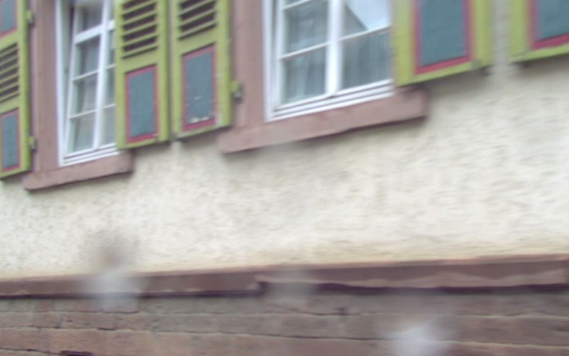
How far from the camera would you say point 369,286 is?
3.64 meters

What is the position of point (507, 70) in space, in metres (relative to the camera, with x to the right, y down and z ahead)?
(1.02, -0.47, 3.39)

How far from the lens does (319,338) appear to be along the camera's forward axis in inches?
151

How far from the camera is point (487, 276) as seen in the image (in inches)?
127

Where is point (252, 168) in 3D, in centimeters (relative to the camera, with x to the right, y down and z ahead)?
(-19, -5, 436)

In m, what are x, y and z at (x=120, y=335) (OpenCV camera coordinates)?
(-1.13, 1.06, 4.92)

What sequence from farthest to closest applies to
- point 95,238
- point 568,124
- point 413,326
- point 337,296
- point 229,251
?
1. point 95,238
2. point 229,251
3. point 337,296
4. point 413,326
5. point 568,124

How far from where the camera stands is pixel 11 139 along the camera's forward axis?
607 cm

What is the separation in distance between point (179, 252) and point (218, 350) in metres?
0.71

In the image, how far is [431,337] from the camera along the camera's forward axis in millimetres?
3408

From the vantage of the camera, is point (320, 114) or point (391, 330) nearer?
point (391, 330)

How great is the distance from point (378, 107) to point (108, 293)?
7.80 feet

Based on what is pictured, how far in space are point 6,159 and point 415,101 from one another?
380cm

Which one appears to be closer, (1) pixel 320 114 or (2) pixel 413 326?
(2) pixel 413 326

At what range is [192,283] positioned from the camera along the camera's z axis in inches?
176

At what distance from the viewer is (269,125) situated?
13.9 ft

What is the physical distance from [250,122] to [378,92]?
83 centimetres

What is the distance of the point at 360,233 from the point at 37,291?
2.98 meters

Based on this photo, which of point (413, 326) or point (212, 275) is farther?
point (212, 275)

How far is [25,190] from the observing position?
19.3 ft

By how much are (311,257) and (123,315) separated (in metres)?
1.65

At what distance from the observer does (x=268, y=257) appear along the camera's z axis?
4.18 m

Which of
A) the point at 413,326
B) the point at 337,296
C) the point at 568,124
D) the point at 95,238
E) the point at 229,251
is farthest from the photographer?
the point at 95,238
